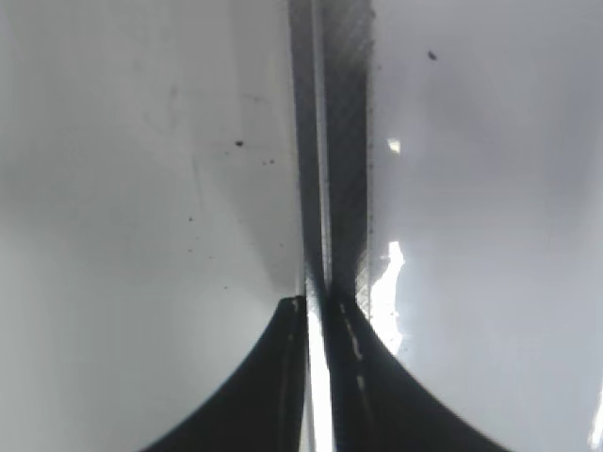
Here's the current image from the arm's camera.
i need the depth for the point at (x=330, y=142)
Answer in a sentence. Along the camera's viewing axis, the point at (x=330, y=142) is 11.2 centimeters out.
Is point (x=569, y=360) farther from the camera than point (x=372, y=139), or is it the other way around? Answer in a sentence. Comparing how far point (x=569, y=360) and point (x=372, y=139) are from the camera, the farther is point (x=569, y=360).
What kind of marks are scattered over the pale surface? There are small dark specks dotted across it.
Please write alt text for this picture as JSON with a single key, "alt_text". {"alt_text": "Close-up of dark gripper fingertips near a long dark grey strip on a pale, shiny surface"}
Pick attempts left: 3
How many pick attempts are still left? 3 attempts
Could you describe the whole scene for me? This is a blurry close-up of a pale grey, slightly shiny surface with a long dark grey strip running down from the top. Two dark, pointed gripper fingers reach in from the bottom and meet near the strip. Bright reflections show to the right of the strip.
whats closer to the camera point (x=310, y=110) or point (x=187, y=370)
Answer in a sentence. In the comparison between point (x=310, y=110) and point (x=187, y=370), the closer to the camera is point (x=310, y=110).
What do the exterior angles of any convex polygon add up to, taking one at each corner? They always add up to 360 degrees.
Determine whether point (x=575, y=209) is positioned at a distance of less than 5 centimeters from the camera. Yes or no? No.
